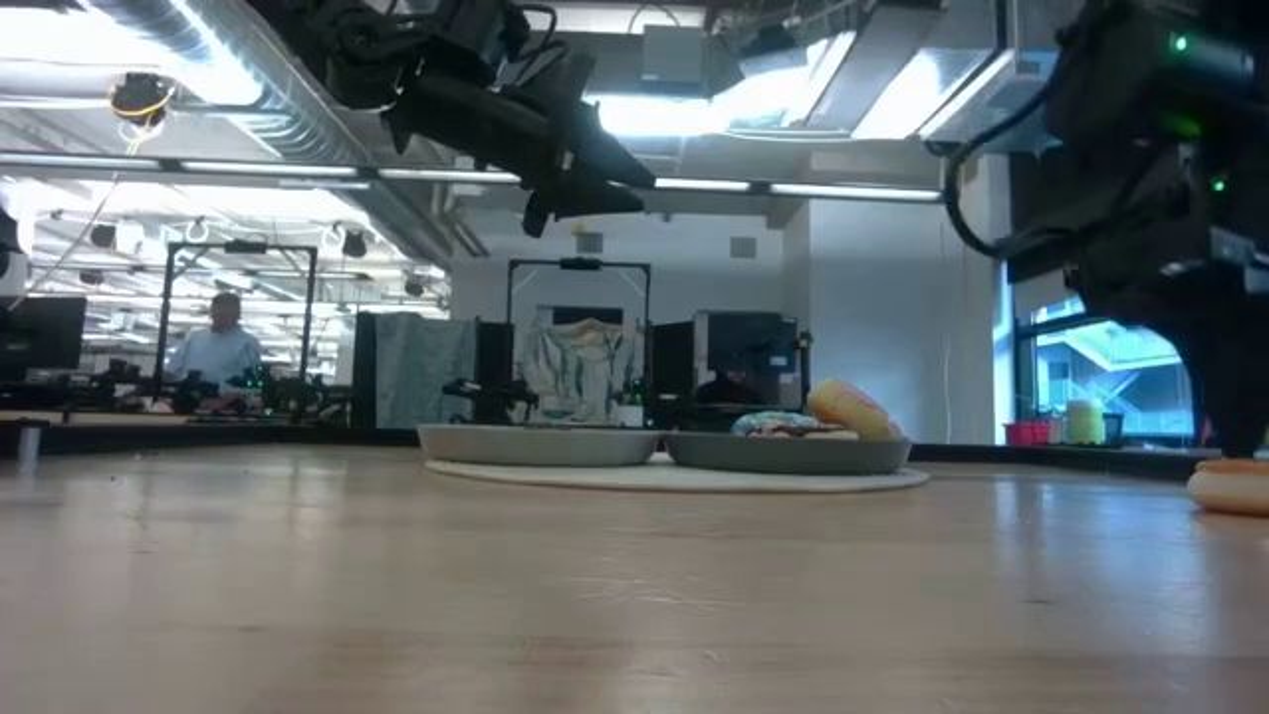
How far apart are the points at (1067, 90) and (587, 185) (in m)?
0.358
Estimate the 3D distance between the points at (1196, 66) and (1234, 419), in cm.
16.7
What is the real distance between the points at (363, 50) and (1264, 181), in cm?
54.9
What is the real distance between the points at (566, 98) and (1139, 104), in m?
0.331
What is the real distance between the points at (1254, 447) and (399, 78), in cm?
62.0
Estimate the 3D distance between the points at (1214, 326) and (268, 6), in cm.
62.6
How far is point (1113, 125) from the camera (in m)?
0.324
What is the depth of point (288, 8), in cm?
47.0
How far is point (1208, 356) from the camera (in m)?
0.315
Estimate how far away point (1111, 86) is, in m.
0.312
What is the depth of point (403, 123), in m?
0.513
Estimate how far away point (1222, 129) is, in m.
0.330
